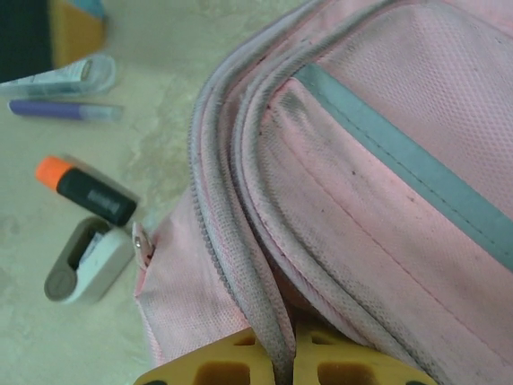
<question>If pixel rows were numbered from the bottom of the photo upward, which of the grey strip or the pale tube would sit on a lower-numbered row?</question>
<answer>the grey strip</answer>
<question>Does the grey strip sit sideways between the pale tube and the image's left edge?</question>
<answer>no</answer>
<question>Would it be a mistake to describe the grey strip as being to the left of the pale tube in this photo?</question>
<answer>yes</answer>
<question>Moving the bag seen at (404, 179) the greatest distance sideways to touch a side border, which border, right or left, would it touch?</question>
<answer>left</answer>
